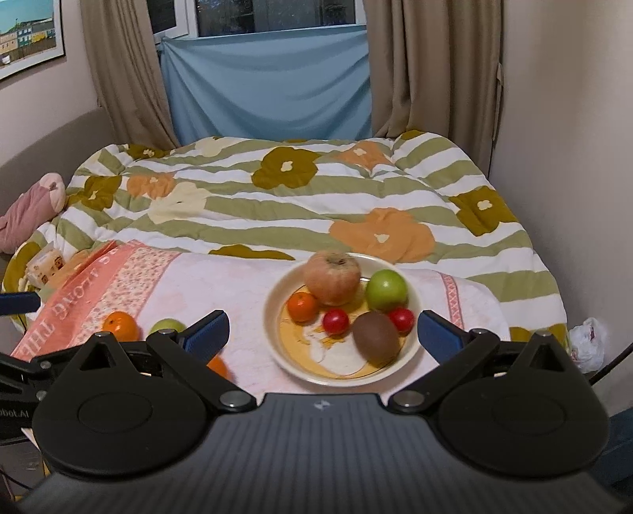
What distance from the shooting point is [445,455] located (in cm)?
3.9

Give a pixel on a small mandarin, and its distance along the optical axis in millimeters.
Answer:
[303, 307], 351 millimeters

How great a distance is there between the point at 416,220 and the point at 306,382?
610 mm

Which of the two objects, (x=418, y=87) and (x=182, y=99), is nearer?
(x=418, y=87)

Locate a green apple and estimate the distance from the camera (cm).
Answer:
(386, 291), 34.2 cm

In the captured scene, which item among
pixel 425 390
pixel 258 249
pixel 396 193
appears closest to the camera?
pixel 425 390

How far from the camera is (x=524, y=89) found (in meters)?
0.861

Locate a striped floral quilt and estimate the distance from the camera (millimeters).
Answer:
(317, 206), 885 millimeters

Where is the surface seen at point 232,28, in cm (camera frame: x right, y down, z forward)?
(-46.3, -113.7, 119.1)

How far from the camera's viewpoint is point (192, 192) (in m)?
0.999

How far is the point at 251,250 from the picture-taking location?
767 millimetres

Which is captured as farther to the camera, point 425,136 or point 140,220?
point 425,136

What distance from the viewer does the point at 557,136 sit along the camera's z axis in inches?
28.40

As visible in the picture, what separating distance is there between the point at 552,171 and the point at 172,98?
188.1 cm

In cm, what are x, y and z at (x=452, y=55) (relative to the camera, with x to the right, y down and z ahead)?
(58.2, -83.4, 101.2)

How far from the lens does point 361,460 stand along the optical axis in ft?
0.132

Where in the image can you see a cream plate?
(412, 344)

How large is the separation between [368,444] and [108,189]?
51.25 inches

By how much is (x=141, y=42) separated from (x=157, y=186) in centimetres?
87.4

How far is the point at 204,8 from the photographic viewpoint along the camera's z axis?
1.108 metres

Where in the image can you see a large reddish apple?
(332, 279)

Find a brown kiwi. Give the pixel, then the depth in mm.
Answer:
(375, 338), 302 mm

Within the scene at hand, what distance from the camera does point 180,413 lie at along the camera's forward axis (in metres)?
0.047
